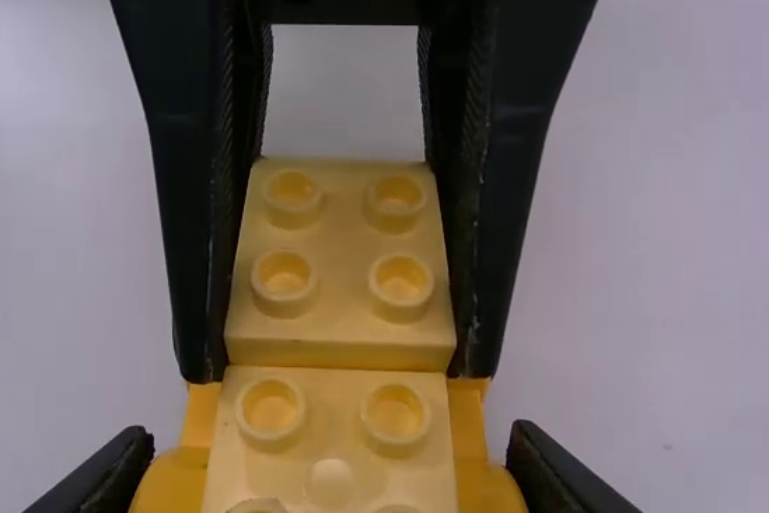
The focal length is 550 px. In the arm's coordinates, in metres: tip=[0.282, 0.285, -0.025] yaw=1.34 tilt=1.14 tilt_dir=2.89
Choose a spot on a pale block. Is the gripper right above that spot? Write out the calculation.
Pale block: at (341, 258)
Where the gripper would land: (330, 457)
Error right in the image ≈ 0.001 m
Error up in the image ≈ 0.019 m
Image right, in the arm's axes = (cos(yaw), sin(yaw)) = (cos(1.34), sin(1.34)) = (0.229, 0.973)
Image up, in the arm's axes = (-sin(yaw), cos(yaw)) = (-0.973, 0.229)
Move = error right * image right + error up * image up = 0.001 * (0.229, 0.973) + 0.019 * (-0.973, 0.229) = (-0.018, 0.005) m
Goal = tip + move = (0.282, 0.285) + (-0.018, 0.005) = (0.264, 0.290) m
Length of the move = sqrt((-0.018)^2 + 0.005^2) = 0.019 m
Lined up (within 0.02 m)? 0.019 < 0.02, so yes
